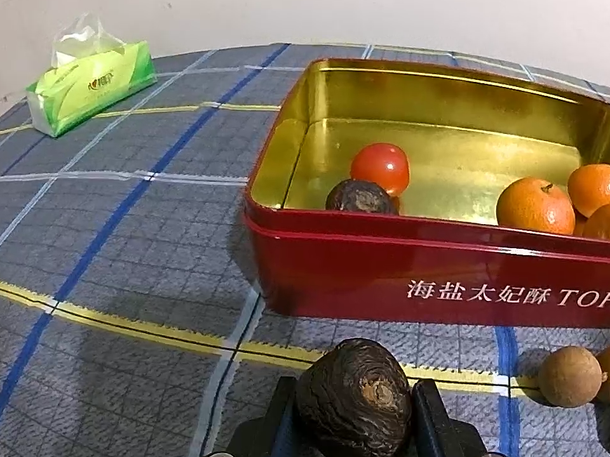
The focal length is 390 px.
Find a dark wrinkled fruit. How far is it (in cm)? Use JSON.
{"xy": [354, 405], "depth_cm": 9.9}
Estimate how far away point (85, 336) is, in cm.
14.2
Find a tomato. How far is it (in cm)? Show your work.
Location: (382, 165)
Edges: (357, 154), (409, 178)
Span in pixels = sqrt((409 - 357)**2 + (178 - 154)**2) = 57 px
Actual span ~ 2.9 cm
Distance = focal length * actual span / span in pixels = 390 * 2.9 / 57 = 19.8 cm
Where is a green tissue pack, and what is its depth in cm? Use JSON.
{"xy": [96, 70], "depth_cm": 28.0}
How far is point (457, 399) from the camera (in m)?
0.132
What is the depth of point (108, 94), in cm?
30.6
